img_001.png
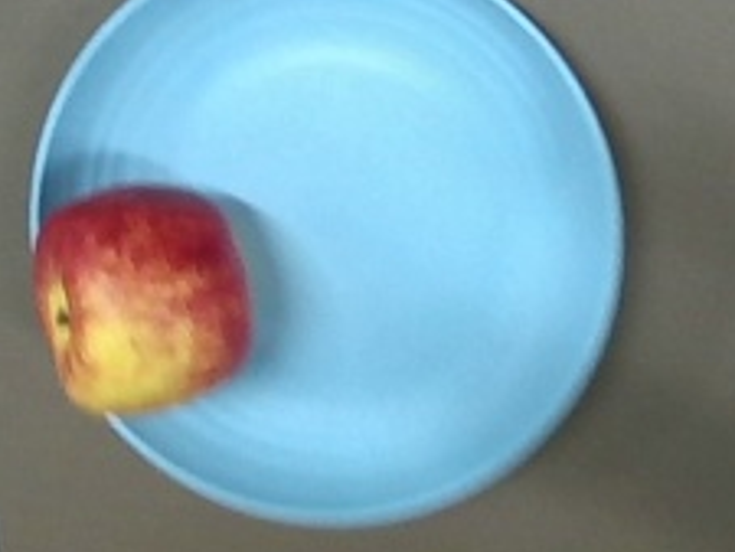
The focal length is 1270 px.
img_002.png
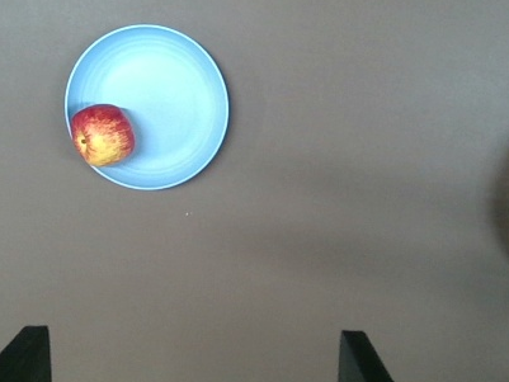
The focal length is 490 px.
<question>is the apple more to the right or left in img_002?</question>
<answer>left</answer>
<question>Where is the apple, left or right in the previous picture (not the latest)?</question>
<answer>left</answer>
